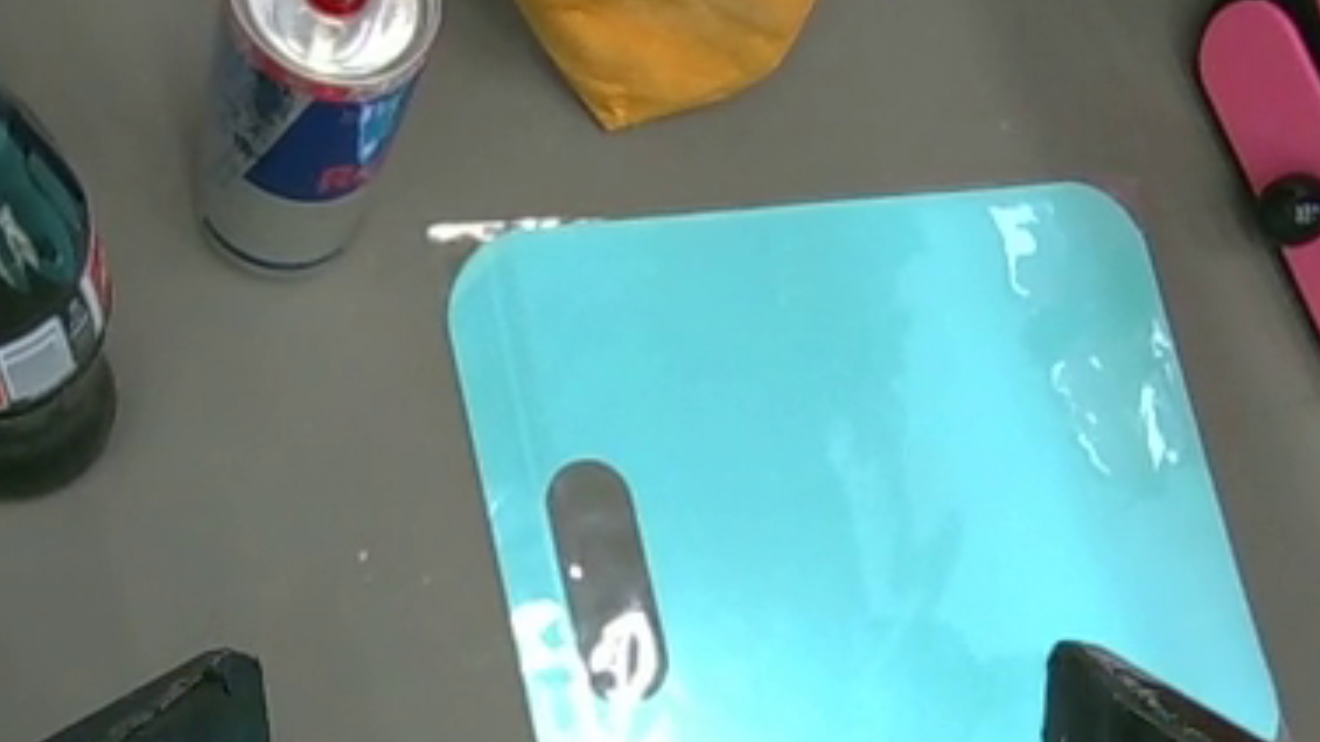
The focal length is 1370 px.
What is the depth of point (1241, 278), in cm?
59.1
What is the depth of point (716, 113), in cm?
51.6
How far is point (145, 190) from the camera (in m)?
0.437
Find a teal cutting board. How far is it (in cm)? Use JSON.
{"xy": [852, 456], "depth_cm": 50.6}
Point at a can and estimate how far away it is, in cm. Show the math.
Pixel: (330, 12)
Endpoints: (213, 70), (408, 94)
Apparent span = sqrt((408 - 213)**2 + (94 - 70)**2) = 196 px
Real span ~ 5.2 cm
Distance from the camera = focal length * real span / apparent span = 1370 * 5.2 / 196 = 36.3 cm
